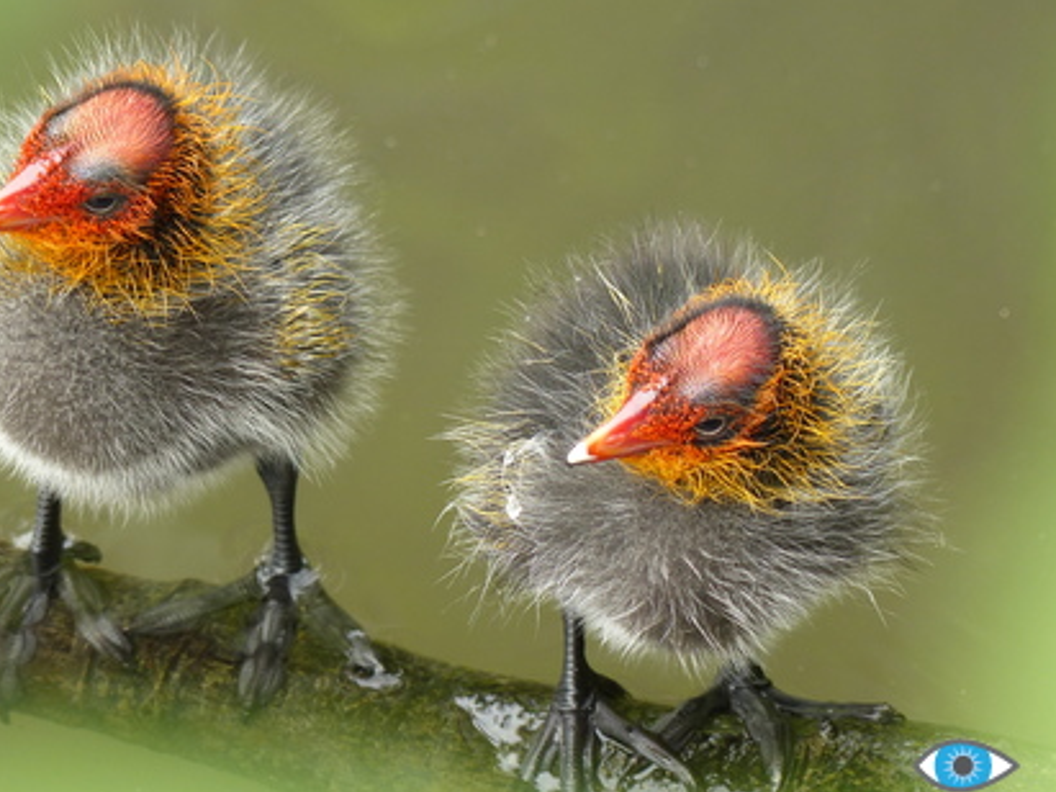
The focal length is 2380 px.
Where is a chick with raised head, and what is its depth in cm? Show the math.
Position in the image: (147, 327)
Opposite edges: (127, 651), (152, 45)
Span in pixels = √((152 − 127)² + (651 − 45)²) = 607 px
True span ≈ 7.8 cm
Depth = focal length × true span ÷ span in pixels = 2380 × 7.8 ÷ 607 = 30.6 cm
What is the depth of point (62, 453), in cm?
30.8
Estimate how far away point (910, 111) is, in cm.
38.0
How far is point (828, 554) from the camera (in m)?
0.293
